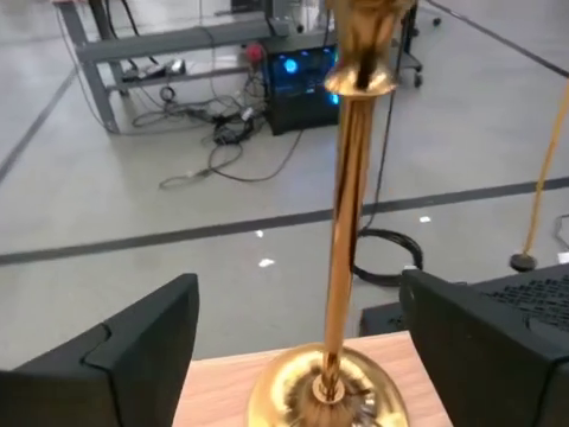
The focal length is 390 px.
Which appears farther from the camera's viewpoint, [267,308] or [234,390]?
[267,308]

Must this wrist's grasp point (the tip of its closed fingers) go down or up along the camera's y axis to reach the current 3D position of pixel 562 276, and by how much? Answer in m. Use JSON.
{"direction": "down", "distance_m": 0.095}

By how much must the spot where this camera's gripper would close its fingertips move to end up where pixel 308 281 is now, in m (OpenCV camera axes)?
(0.083, 0.230, 1.305)

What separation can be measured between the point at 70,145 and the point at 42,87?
46.09 inches

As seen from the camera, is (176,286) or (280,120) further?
(280,120)

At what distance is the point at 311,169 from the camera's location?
1.95 meters

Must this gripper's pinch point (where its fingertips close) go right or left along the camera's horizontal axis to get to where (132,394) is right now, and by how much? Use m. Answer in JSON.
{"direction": "left", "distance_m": 0.030}

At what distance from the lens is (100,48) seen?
81.51 inches

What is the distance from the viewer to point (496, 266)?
145.0 centimetres

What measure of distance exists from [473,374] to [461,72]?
10.161ft

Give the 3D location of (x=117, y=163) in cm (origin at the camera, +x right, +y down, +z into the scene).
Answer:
(-93.6, -28.3, 210.0)

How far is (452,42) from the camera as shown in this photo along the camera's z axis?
3.22 meters

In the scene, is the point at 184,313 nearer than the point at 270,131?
Yes

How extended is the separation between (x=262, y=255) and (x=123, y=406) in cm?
147.1

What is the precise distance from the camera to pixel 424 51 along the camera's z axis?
310.3cm

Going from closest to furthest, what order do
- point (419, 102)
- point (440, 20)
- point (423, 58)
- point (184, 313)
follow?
point (184, 313), point (419, 102), point (423, 58), point (440, 20)

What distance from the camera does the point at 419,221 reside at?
5.421ft

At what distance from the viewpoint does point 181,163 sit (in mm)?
2061

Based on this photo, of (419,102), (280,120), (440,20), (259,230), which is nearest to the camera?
(259,230)

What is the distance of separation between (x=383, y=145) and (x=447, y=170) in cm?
35.5

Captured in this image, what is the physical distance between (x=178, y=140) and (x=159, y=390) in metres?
2.29

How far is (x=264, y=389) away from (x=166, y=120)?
2.49m

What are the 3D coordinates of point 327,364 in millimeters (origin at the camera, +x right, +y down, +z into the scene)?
(16, 55, 140)

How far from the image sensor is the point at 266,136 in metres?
2.21

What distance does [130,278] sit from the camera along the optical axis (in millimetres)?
1463

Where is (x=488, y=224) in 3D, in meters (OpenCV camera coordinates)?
(0.833, 0.046, 1.615)

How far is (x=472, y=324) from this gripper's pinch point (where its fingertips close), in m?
0.05
